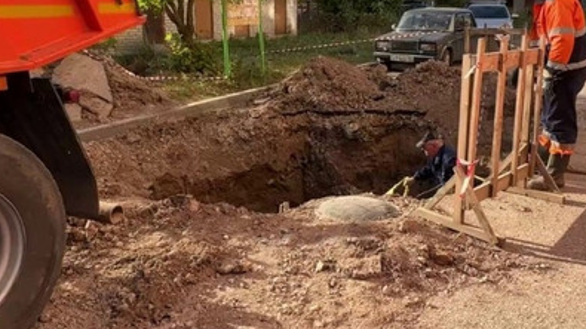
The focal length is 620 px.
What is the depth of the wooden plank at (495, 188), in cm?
567.2
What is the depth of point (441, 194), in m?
5.215
